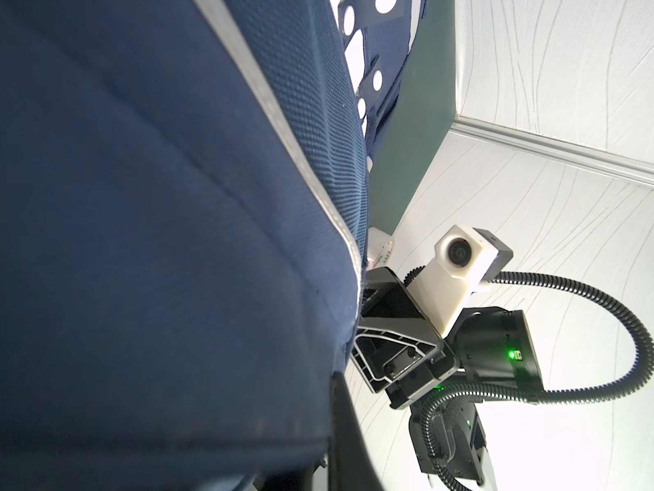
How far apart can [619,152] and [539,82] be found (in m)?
0.22

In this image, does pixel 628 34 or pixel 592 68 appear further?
pixel 592 68

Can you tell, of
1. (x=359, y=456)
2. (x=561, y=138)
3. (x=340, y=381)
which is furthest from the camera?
(x=561, y=138)

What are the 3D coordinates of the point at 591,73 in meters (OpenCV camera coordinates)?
(0.438, -0.266, 0.464)

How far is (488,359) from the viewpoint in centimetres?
21.5

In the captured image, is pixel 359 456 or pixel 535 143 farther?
pixel 535 143

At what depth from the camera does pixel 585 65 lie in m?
0.46

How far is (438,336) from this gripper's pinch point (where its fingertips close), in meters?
0.13

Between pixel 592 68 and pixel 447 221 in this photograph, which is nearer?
pixel 592 68

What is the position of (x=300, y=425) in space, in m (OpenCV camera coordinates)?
(-0.007, 0.043, 0.072)

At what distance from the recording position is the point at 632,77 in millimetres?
439

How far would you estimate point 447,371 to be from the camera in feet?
0.66

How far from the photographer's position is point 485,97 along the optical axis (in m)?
0.62

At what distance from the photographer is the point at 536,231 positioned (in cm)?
62.6

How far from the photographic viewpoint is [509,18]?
451mm

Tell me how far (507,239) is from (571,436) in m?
0.36

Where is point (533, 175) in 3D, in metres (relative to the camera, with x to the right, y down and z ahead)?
(0.474, -0.151, 0.649)

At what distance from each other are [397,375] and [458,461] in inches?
5.81

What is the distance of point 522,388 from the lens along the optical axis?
207mm

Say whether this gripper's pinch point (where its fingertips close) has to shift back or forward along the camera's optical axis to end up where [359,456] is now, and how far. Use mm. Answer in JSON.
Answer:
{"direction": "back", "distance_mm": 32}

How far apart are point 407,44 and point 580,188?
0.60m

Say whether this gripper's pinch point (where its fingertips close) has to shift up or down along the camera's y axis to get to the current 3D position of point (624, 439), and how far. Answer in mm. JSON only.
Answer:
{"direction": "down", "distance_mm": 267}

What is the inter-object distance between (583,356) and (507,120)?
484mm

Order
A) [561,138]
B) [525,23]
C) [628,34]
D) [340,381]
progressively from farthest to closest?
[561,138] → [525,23] → [628,34] → [340,381]

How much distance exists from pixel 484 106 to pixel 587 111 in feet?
0.60

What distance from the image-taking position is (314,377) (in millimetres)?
100

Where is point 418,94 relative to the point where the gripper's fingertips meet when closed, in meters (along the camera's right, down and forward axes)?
(0.160, -0.290, 0.375)
